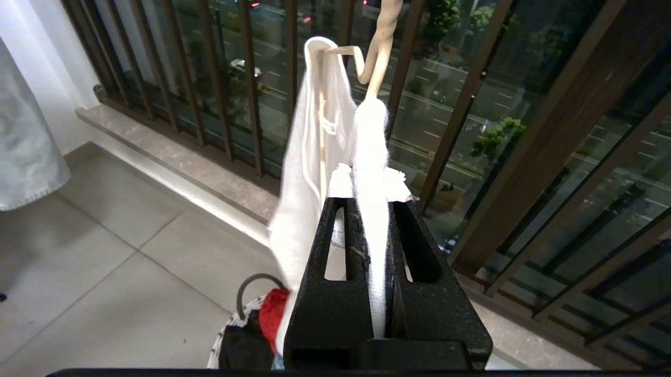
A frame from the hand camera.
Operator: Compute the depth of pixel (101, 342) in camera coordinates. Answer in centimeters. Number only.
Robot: 104.2
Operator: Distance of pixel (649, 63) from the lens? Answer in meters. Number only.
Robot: 0.457
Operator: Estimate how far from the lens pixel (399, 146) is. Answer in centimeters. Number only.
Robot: 78.4
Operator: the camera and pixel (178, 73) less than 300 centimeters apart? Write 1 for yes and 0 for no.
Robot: 1
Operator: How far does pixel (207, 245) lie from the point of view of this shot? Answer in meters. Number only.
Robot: 1.263
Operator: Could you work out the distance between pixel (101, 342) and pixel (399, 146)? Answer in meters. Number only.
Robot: 1.080
